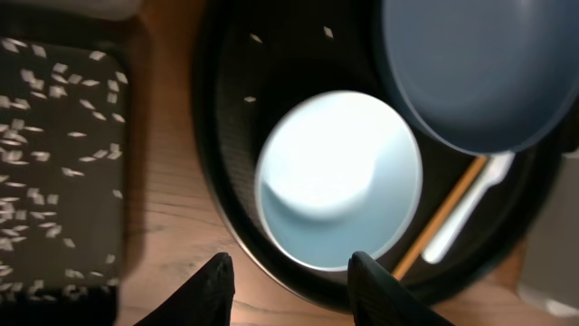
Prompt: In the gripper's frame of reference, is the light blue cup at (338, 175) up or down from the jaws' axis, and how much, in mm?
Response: 42 millimeters down

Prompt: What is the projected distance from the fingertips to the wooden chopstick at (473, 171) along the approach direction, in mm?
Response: approximately 177 millimeters

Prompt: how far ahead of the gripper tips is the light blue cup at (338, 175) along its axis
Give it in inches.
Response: approximately 5.5 inches

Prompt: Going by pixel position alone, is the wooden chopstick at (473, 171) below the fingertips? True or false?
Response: false

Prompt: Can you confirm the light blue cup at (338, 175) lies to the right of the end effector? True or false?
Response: true

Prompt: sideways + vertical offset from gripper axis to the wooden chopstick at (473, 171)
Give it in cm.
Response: 17.5 centimeters right, then 5.7 centimeters down

